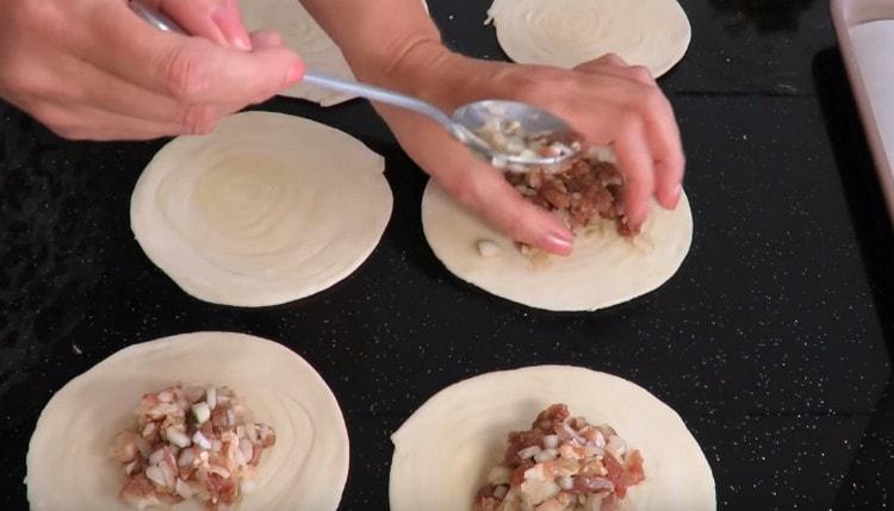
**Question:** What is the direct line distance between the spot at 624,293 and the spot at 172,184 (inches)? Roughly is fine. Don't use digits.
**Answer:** Nine inches.

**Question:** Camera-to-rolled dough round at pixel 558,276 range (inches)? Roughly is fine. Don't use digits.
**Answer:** Twenty-seven inches.

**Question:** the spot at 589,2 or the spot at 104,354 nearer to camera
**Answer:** The spot at 104,354.

